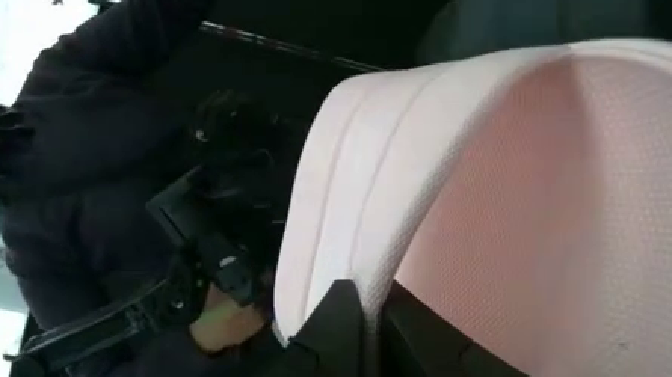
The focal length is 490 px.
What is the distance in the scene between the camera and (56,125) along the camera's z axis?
27.72 inches

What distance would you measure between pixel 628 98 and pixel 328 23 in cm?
198.5

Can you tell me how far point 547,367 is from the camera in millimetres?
151

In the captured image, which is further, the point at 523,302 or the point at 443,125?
the point at 523,302

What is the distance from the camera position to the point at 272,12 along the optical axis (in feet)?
6.49

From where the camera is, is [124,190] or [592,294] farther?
[124,190]

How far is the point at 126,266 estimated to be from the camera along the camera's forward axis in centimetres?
74.4

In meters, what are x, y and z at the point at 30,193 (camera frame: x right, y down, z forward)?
(-0.460, 0.008, 0.711)

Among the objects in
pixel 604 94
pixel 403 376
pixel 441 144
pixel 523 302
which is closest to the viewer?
pixel 403 376

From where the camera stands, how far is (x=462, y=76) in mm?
112

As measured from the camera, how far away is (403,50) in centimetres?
206.1

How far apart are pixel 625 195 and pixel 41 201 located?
78.3 centimetres

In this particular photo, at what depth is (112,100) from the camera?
0.72 m

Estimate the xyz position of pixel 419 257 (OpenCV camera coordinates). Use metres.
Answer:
(0.026, 0.022, 0.153)

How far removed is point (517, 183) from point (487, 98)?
0.07 m

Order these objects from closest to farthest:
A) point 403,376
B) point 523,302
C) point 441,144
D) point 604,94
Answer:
1. point 403,376
2. point 441,144
3. point 604,94
4. point 523,302

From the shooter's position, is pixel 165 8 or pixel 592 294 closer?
pixel 592 294

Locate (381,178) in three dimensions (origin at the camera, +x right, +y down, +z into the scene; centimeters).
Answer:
(1.0, -0.2, 10.8)

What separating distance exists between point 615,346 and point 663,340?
12 millimetres

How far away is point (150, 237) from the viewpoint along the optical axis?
0.73 meters

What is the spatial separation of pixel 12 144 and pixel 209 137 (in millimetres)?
293

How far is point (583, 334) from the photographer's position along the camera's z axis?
14.8cm
